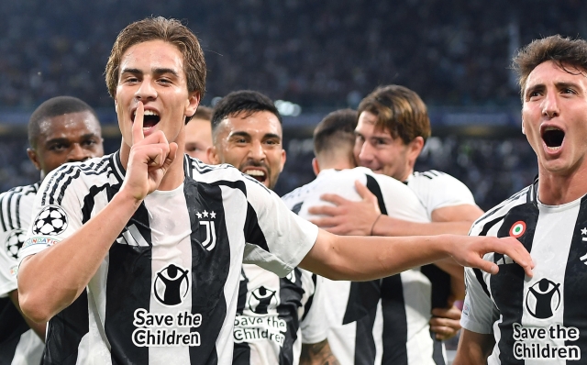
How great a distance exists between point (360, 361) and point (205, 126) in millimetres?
2489

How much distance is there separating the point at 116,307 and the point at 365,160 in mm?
2361

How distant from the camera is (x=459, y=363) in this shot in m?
3.30

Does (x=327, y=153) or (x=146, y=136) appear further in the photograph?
(x=327, y=153)

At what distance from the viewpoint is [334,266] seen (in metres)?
3.04

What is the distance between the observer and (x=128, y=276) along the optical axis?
2.68 metres

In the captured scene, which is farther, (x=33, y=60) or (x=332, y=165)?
(x=33, y=60)

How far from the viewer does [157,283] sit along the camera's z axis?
2.70 m

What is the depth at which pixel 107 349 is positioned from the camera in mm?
2629

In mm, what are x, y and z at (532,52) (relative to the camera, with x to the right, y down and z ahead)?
(1059, -575, 3211)

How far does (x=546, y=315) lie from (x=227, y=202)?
135 centimetres

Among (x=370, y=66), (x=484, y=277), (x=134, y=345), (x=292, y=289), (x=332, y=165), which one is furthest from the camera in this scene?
(x=370, y=66)

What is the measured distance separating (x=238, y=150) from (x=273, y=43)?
21.3m

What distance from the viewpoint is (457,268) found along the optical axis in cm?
390

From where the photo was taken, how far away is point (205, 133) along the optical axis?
564cm

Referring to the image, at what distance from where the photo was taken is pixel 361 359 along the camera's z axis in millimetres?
3936

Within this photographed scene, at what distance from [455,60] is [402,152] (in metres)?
19.5

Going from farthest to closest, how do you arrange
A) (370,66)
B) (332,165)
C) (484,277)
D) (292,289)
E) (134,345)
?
(370,66) → (332,165) → (292,289) → (484,277) → (134,345)

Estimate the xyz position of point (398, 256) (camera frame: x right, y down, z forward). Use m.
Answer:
(0.43, 0.30, 2.98)

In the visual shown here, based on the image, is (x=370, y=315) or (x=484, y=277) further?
(x=370, y=315)

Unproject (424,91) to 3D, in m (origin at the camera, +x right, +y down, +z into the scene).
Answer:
(4.01, -2.80, 22.25)

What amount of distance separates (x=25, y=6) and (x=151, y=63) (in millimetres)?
26366

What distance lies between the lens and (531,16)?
905 inches
